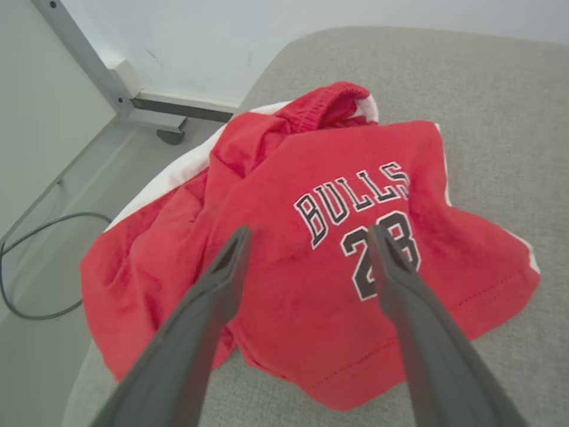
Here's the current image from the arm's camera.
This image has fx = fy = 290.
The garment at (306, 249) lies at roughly 132 millimetres from the camera.
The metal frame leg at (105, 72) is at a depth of 644 millimetres.
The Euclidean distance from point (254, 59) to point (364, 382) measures 586 millimetres.
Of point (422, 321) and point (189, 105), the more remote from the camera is point (189, 105).
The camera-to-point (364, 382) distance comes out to 122 millimetres.
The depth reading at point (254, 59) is 564 millimetres.
